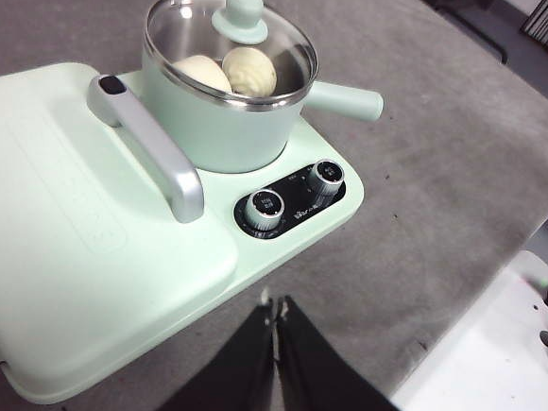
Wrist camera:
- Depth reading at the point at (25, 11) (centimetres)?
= 55.2
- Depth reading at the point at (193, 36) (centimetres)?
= 41.0
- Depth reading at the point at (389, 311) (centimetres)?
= 43.7
